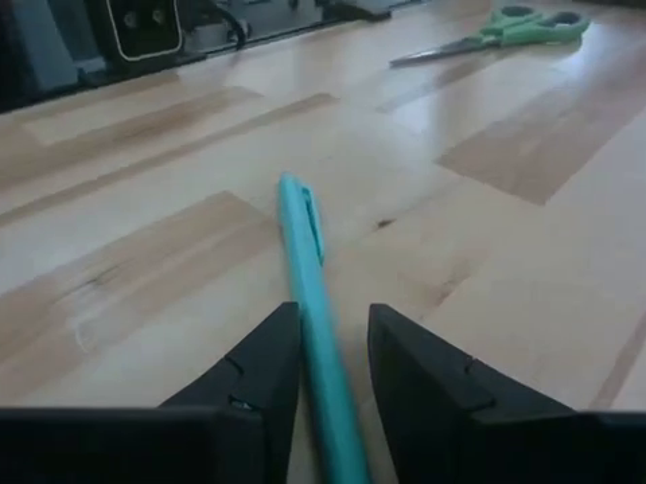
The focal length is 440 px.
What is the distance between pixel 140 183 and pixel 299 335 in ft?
0.305

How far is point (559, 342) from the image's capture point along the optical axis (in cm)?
10.4

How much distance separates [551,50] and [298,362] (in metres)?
0.262

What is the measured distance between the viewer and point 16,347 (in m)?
0.096

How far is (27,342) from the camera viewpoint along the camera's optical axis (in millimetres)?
97

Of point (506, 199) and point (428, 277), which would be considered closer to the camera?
point (428, 277)

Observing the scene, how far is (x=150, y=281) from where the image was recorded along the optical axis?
11.4 cm

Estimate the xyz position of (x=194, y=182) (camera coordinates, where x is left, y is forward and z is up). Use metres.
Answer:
(0.045, 0.150, 0.021)

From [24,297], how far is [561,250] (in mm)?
147

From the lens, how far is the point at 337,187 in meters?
0.150

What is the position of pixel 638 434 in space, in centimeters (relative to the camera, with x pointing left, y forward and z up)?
(-2.6, 3.7, -1.6)

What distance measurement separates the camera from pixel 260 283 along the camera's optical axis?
4.55 inches

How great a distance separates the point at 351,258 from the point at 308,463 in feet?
0.182

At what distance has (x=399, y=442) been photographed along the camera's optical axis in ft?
0.277

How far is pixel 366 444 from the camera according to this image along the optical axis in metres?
0.085

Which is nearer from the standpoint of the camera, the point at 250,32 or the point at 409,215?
the point at 409,215

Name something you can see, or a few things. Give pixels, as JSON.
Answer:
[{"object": "teal pen", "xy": [312, 303]}]

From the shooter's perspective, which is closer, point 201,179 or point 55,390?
point 55,390
